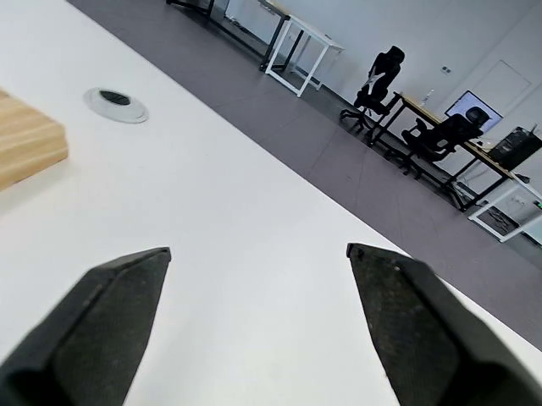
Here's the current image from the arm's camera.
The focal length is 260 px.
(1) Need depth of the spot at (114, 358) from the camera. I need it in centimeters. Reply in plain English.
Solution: From where the picture was taken, the spot at (114, 358) is about 6.5 cm away.
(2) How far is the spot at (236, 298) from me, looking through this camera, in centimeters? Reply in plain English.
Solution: The depth of the spot at (236, 298) is 18.2 cm.
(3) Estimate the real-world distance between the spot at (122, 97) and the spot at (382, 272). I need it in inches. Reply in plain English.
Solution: The estimated distance from the spot at (382, 272) to the spot at (122, 97) is 12.1 in.
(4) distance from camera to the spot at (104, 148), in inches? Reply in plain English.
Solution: The depth of the spot at (104, 148) is 8.5 in.
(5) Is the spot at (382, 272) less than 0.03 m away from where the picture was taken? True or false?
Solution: false
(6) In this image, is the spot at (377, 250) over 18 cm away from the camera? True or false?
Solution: false
